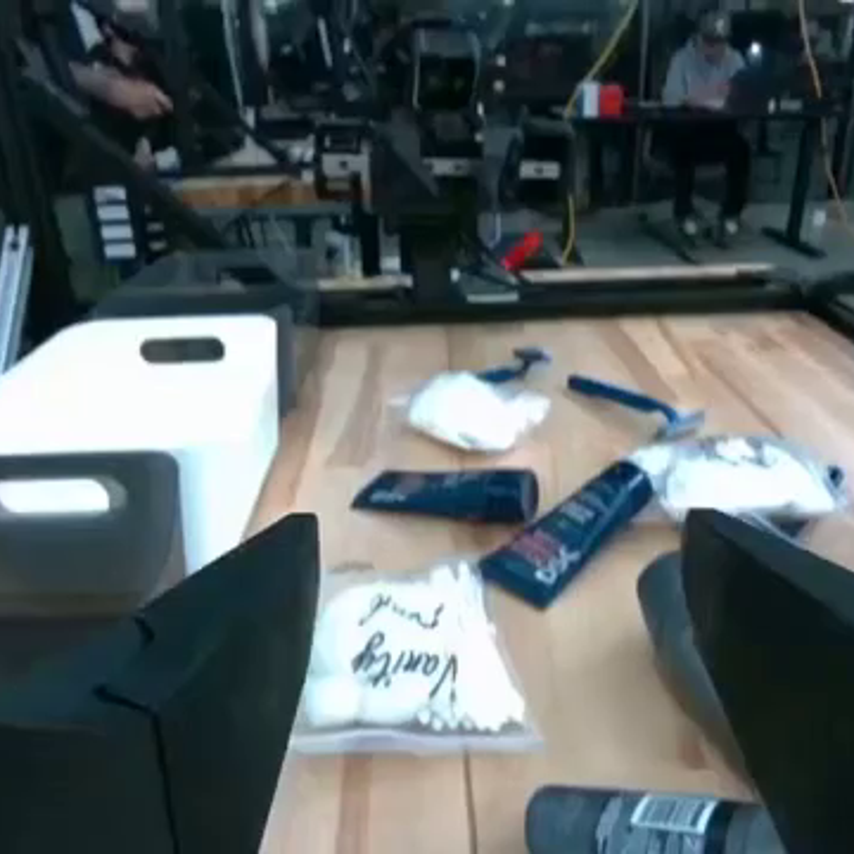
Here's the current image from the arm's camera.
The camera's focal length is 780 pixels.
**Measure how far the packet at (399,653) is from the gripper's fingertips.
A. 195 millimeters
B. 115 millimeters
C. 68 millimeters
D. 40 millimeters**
A

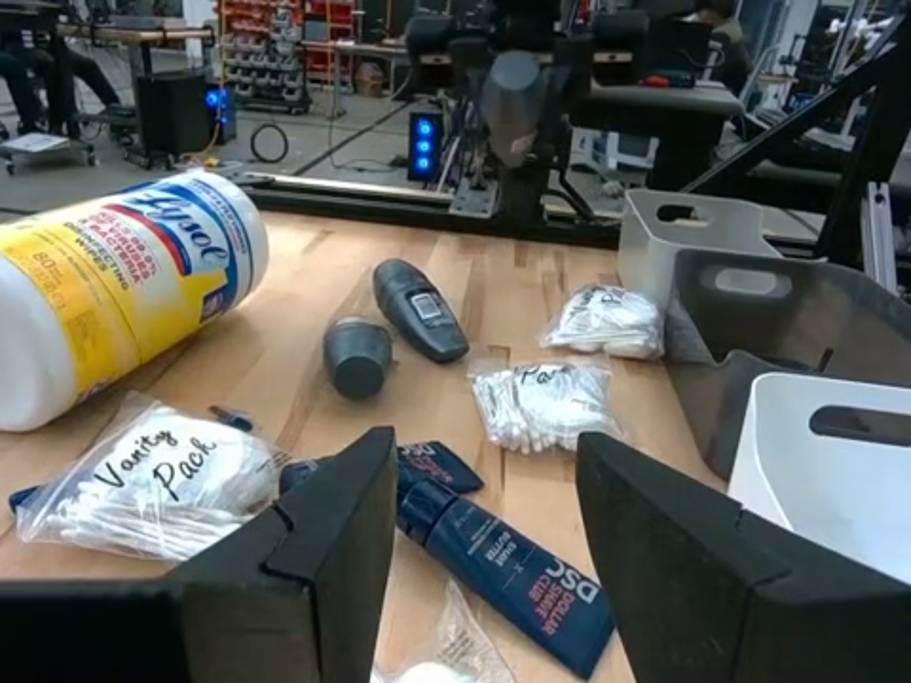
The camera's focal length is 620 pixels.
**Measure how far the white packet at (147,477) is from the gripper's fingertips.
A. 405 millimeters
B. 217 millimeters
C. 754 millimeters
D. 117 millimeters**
B

